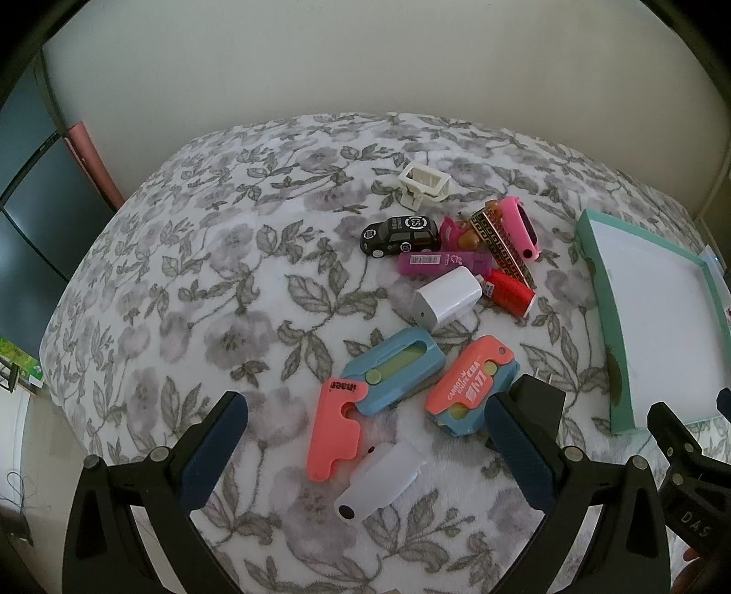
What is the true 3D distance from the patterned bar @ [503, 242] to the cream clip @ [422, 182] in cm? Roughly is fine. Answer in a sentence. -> Measured point to point, the patterned bar @ [503, 242] and the cream clip @ [422, 182] are 13 cm apart.
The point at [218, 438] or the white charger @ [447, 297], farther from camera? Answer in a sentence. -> Comparing how far the point at [218, 438] and the white charger @ [447, 297] are from the camera, the farther is the white charger @ [447, 297].
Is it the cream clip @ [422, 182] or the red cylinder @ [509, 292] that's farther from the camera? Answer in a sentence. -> Between the cream clip @ [422, 182] and the red cylinder @ [509, 292], the one lying at greater depth is the cream clip.
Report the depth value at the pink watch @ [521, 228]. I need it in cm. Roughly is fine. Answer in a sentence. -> Relative to the camera, the pink watch @ [521, 228] sits at a depth of 20 cm.
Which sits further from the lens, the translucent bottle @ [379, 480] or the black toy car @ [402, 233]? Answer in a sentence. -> Of the black toy car @ [402, 233] and the translucent bottle @ [379, 480], the more distant from the viewpoint is the black toy car.
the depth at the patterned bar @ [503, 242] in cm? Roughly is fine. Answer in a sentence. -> From the lens, the patterned bar @ [503, 242] is about 20 cm away.
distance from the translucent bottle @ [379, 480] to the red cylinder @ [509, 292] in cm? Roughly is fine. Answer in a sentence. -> distance from the translucent bottle @ [379, 480] to the red cylinder @ [509, 292] is roughly 16 cm
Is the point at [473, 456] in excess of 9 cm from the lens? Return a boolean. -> True
